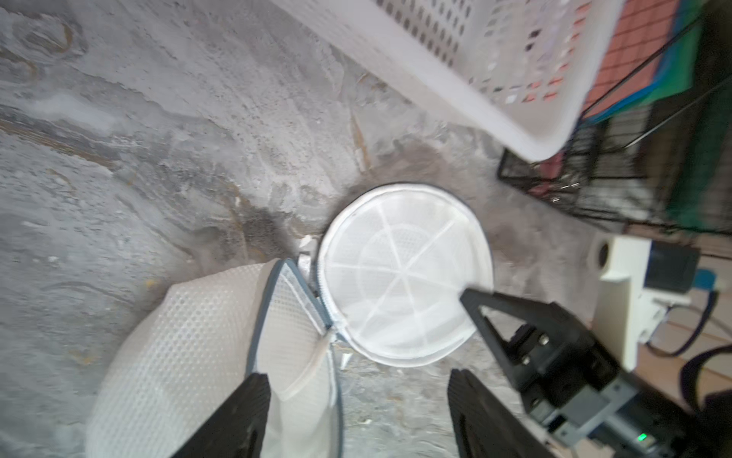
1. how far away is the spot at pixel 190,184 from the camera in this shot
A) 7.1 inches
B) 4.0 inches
A) 7.1 inches
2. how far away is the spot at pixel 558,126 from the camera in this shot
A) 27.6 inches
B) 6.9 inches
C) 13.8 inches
B) 6.9 inches
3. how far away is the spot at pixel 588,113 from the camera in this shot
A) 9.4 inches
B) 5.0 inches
A) 9.4 inches
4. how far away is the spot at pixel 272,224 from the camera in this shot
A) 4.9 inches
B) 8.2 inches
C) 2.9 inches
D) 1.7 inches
B) 8.2 inches
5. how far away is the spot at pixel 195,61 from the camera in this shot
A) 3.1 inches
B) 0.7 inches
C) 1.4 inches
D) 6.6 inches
D) 6.6 inches
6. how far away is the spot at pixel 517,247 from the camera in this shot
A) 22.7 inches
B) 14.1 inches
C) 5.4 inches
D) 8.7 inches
B) 14.1 inches
